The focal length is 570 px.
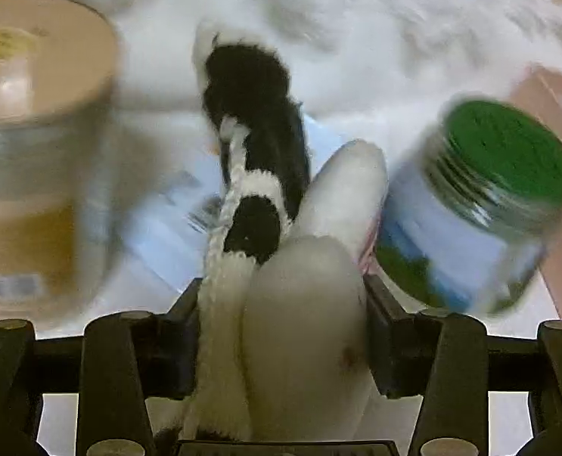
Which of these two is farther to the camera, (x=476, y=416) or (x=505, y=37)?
(x=505, y=37)

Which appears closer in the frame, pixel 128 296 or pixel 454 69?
pixel 128 296

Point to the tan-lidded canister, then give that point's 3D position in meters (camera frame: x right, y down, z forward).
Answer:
[1,153], at (-0.071, -0.017, 0.130)

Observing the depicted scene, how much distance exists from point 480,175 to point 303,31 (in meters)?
0.140

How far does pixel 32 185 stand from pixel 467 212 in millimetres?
152

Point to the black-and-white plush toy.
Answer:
(258, 183)

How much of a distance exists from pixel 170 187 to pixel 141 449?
0.201m

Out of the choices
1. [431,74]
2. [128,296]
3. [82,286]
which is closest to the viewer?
[82,286]

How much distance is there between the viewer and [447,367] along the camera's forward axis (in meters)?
0.084

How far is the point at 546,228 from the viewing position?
0.210m

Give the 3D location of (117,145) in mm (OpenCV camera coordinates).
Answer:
(-78, -38, 262)

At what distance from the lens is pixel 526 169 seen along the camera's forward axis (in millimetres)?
208

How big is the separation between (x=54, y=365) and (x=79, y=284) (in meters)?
0.108

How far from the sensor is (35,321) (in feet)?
0.619

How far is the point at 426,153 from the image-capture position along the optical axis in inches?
8.75

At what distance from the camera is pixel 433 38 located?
32.5 centimetres

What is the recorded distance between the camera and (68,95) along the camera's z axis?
13.8cm

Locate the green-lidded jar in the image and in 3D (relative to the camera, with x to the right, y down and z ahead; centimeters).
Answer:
[485,213], at (7.7, -0.4, 20.4)

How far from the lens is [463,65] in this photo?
1.156 ft

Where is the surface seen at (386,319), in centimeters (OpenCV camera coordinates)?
(2.0, 1.8, 10.8)
